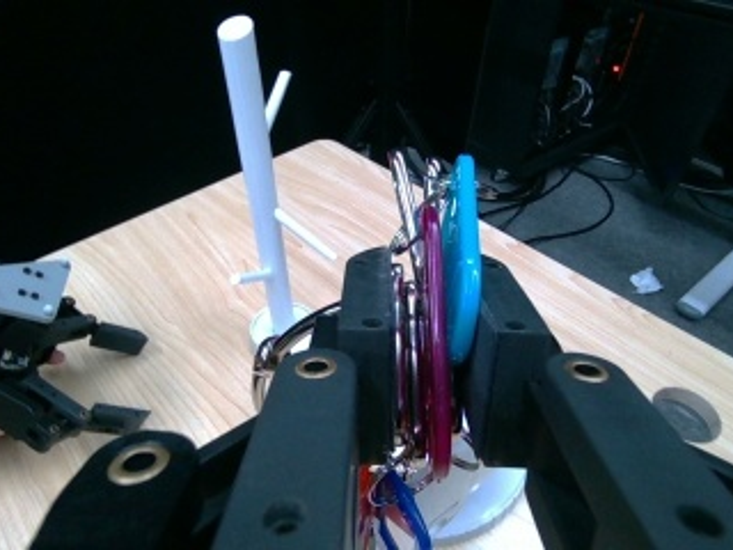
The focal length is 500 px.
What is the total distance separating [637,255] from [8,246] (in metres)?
1.576

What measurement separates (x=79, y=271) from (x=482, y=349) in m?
0.535

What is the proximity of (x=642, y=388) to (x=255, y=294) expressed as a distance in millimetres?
350

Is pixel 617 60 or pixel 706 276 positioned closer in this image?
pixel 706 276

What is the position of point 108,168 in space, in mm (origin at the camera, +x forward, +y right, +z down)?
(949, -485, -201)

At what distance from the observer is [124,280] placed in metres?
0.504

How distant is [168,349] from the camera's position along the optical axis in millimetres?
438

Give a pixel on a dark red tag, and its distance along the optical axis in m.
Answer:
[429,344], 0.089 m

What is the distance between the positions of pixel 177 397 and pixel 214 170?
0.826 m

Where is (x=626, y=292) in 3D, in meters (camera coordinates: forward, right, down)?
(1.383, 0.737, 0.049)

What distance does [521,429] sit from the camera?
7.8 centimetres

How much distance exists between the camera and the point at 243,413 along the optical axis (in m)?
0.390

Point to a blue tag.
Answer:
(459,260)

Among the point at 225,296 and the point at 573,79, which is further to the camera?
the point at 573,79

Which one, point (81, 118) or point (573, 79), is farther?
point (573, 79)

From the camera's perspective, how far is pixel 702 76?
4.241 feet

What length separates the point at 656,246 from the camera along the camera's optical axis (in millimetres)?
1520

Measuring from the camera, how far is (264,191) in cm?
33.5

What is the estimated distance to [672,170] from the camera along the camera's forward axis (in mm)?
1417

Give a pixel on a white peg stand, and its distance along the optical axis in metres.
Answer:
(253, 173), 0.323 metres
